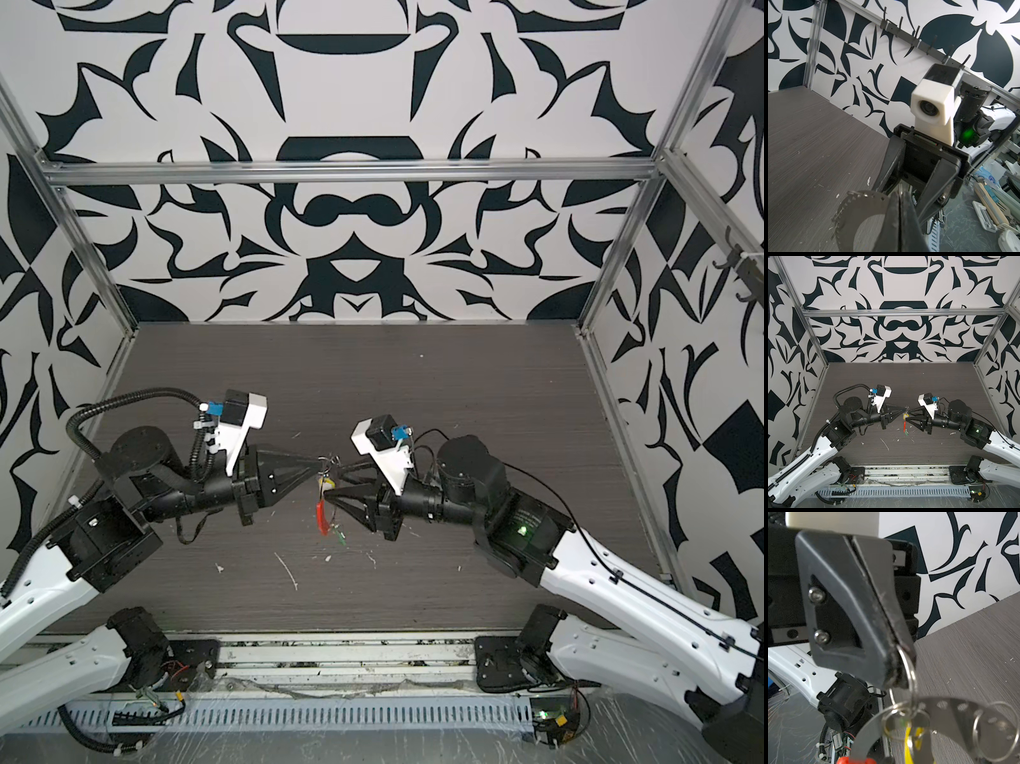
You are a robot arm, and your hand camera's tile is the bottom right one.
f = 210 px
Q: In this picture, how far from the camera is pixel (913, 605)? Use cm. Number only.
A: 16.2
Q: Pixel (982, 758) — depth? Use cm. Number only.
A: 8.5
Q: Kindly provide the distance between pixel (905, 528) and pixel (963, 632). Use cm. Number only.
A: 32.8
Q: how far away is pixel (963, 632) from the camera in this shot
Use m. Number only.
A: 0.633
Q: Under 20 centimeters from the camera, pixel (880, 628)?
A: yes
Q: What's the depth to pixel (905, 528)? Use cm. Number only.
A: 61.6
